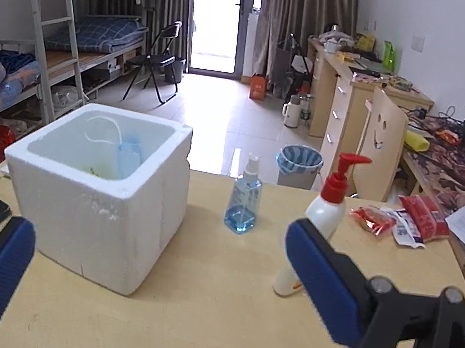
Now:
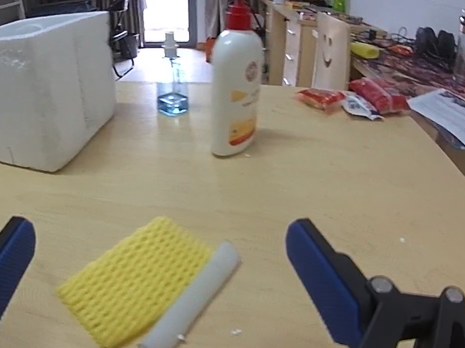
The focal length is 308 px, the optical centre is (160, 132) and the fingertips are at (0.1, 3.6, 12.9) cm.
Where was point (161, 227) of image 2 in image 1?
out of view
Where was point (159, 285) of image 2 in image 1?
out of view
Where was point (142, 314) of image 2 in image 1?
out of view
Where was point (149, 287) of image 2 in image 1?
out of view
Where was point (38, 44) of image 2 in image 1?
[133, 204]
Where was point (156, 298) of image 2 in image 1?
out of view
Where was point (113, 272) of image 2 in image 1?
out of view
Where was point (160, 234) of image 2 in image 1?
out of view
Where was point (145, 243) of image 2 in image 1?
out of view
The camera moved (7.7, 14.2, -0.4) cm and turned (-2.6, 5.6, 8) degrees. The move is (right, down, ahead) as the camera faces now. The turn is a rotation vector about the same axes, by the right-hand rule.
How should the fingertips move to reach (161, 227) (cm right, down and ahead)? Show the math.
Match in image 1: out of view, so can't triangulate
Depth: about 24.3 cm
Right of the camera: about 0.1 cm
Down from the camera: about 7.8 cm
From the fingertips = (right, down, depth) - fingertips = (0.1, 7.8, 24.3) - (0.1, 3.6, 12.9) = (0.0, 4.2, 11.4) cm
If I closed now, would that point be between the fingertips? no
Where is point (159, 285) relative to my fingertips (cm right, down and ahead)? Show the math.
Match in image 1: out of view, so can't triangulate
Depth: about 19.4 cm
Right of the camera: about 0.0 cm
Down from the camera: about 10.6 cm
From the fingertips = (right, down, depth) - fingertips = (0.0, 10.6, 19.4) - (0.1, 3.6, 12.9) = (-0.1, 7.0, 6.5) cm
If I closed now, would that point be between the fingertips? no
